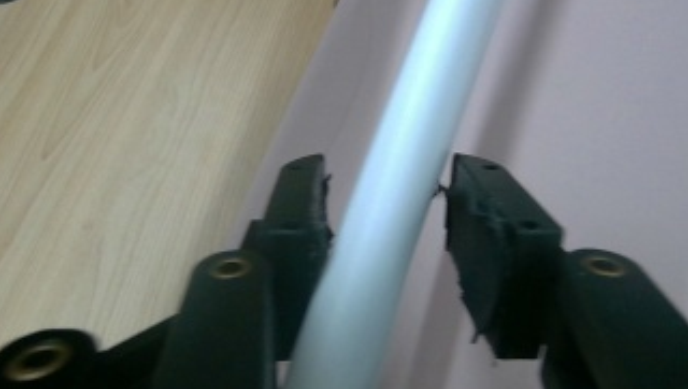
From the lens, the white carry handle at x=407, y=162 is about 0.098 meters away.
For the surface at x=581, y=222 versus the surface at x=18, y=291, closer to the camera is the surface at x=581, y=222.
Subtracting the depth of the surface at x=310, y=334 from that of the surface at x=56, y=192 gives 0.236 meters.
The depth of the surface at x=130, y=125 is 0.338 meters.
